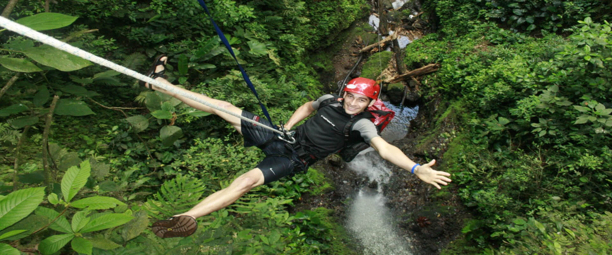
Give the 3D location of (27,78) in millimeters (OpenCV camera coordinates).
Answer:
(-3519, -619, 3826)

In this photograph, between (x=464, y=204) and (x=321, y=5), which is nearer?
(x=464, y=204)

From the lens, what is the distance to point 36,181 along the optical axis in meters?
2.15

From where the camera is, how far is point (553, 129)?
5.10m

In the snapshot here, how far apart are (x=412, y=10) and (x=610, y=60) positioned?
848 cm

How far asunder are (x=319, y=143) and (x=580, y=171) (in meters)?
4.22

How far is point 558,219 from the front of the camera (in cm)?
409

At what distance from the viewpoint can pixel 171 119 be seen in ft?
15.0

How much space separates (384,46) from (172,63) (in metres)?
7.48

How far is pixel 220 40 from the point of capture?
17.9 feet

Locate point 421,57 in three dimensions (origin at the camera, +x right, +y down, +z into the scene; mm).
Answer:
(3580, -2152, 9344)

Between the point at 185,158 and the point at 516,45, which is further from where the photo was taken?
the point at 516,45

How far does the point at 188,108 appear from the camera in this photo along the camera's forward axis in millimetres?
4785

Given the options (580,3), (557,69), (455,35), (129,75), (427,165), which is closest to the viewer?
(129,75)

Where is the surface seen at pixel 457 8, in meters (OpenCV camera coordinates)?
(4.85, -3.79, 9.66)

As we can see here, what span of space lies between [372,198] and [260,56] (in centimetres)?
393

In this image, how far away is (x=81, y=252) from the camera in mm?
1391

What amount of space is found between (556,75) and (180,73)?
21.7 feet

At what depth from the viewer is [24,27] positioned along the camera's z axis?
138 centimetres

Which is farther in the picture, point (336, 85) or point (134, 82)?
point (336, 85)

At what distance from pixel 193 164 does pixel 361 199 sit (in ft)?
12.3

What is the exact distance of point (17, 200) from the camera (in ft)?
4.30

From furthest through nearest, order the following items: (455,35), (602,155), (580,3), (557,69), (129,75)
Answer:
1. (455,35)
2. (580,3)
3. (557,69)
4. (602,155)
5. (129,75)
